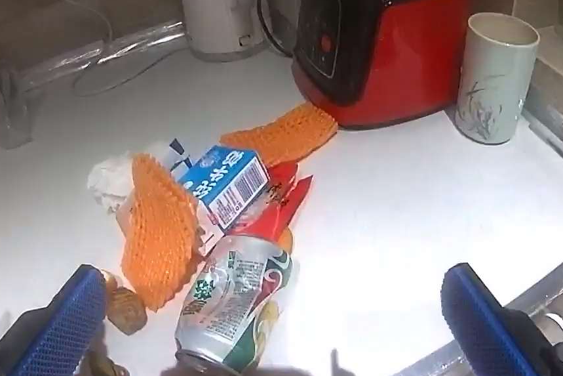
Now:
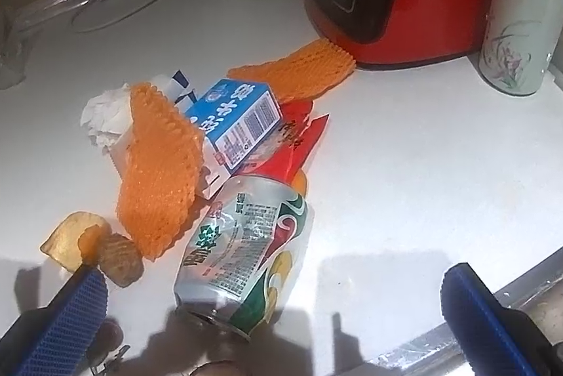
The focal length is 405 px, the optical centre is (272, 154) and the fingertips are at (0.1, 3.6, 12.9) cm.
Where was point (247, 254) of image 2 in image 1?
[238, 304]
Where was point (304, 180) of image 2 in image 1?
[290, 236]
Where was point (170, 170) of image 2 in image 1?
[169, 230]
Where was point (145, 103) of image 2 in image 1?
[145, 172]
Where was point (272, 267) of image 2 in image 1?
[260, 314]
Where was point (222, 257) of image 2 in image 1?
[216, 307]
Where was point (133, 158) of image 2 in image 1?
[135, 219]
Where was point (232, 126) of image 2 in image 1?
[224, 191]
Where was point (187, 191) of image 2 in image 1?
[184, 249]
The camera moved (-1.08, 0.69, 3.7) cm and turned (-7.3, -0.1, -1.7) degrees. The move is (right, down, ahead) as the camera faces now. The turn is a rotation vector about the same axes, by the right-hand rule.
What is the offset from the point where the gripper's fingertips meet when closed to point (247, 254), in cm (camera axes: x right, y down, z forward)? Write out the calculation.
Same point in image 1: (238, 304)
Lens distortion: too large to triangulate
Estimated depth ≈ 24.9 cm
Right of the camera ≈ -1.6 cm
Down from the camera ≈ 6.3 cm
Offset = (right, down, depth) - fingertips = (-1.6, 6.3, 24.9) - (0.1, 3.6, 12.9) = (-1.7, 2.7, 12.0) cm
Would closing now pinch that exact spot? no
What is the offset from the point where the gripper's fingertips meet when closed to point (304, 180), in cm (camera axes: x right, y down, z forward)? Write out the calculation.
Same point in image 1: (290, 236)
Lens distortion: small
With the camera's turn undone = (290, 236) rotated by (7.3, 0.1, 1.7) degrees = (289, 184)
Shift in x = 289 - 304 = -15 px
Pixels from centre = 289 - 272 = 17 px
Depth = (focal length * move right - pixels from centre * move ahead) / shift = (405 * (-1.08) - 17 * 3.7) / (-15) = (-437.4 - 62.9) / (-15) = -500.3 / (-15) = 33.4 cm
Right of the camera = (x - centre x) * depth / focal length = (304 - 272) * 33.4 / 405 = 2.6 cm
Down from the camera = (y - centre y) * depth / focal length = (180 - 154) * 33.4 / 405 = 2.1 cm
Offset = (right, down, depth) - fingertips = (2.6, 2.1, 33.4) - (0.1, 3.6, 12.9) = (2.5, -1.5, 20.5) cm
Would closing now pinch that exact spot? no
